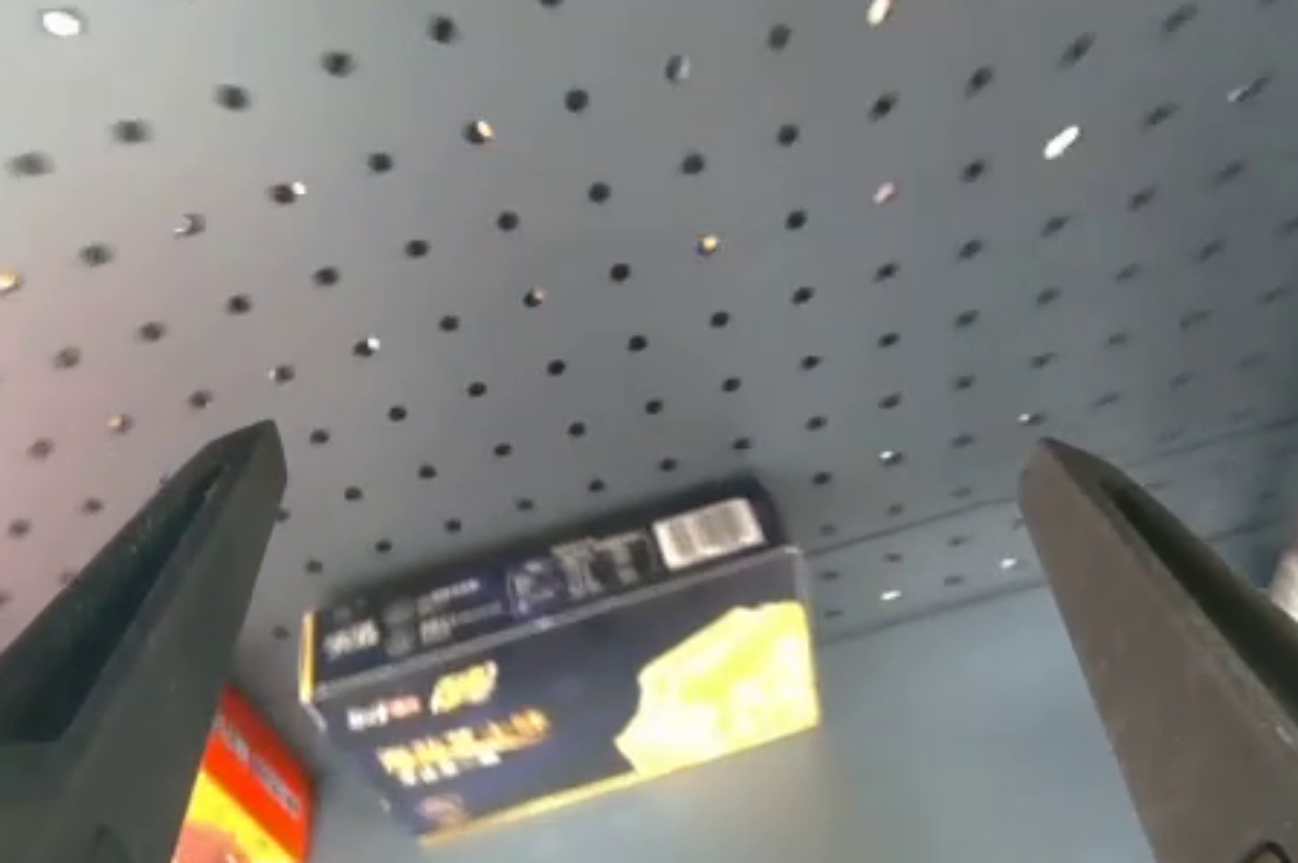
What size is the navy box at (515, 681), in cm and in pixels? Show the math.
True span: about 16.0 cm
Edge pixels: (328, 738), (803, 595)
Span in pixels = sqrt((803 - 328)^2 + (738 - 595)^2) = 496 px
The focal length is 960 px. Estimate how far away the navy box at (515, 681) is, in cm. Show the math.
Depth = focal length * true span / span in pixels = 960 * 16.0 / 496 = 31.0 cm
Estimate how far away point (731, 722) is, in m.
0.35
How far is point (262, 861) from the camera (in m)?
0.36
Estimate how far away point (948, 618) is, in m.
0.39
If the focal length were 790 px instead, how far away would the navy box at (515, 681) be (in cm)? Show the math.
Depth = focal length * true span / span in pixels = 790 * 16.0 / 496 = 25.5 cm
